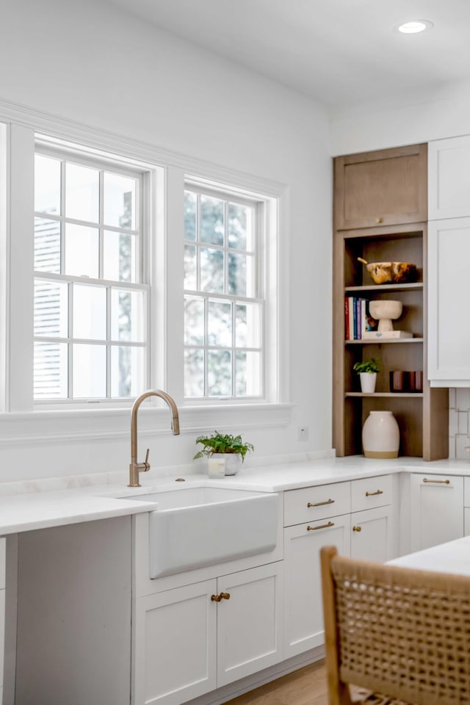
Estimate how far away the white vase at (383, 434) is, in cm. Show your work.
Edges: (380, 410), (380, 458)
True size ≈ 28.0 cm
Size in the image = 458 - 410 = 48 px
Focal length ≈ 820 px
Depth = focal length * true size / size in the image = 820 * 28.0 / 48 = 478.3 cm
